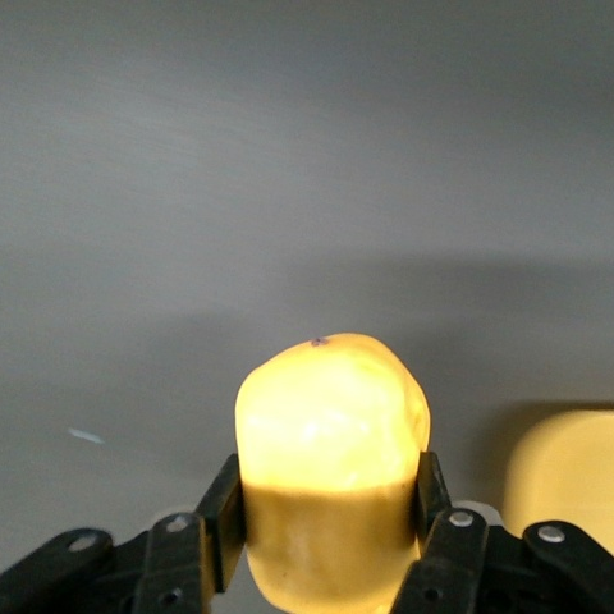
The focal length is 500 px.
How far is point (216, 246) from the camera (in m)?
0.256
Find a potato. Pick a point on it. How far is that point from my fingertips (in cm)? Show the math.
Where the fingertips would meet: pixel (333, 499), depth ≈ 16.4 cm
Potato: pixel (333, 448), depth ≈ 13.6 cm
Ahead = object depth - fingertip depth = 13.6 - 16.4 = -2.8 cm
Right of the fingertips ≈ 0.2 cm
Down from the fingertips ≈ -2.5 cm
Distance = √(ahead² + right² + down²) = √((-2.8)² + 0.2² + (-2.5)²) = 3.8 cm
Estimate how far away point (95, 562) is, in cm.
10.3
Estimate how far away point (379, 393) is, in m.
0.140
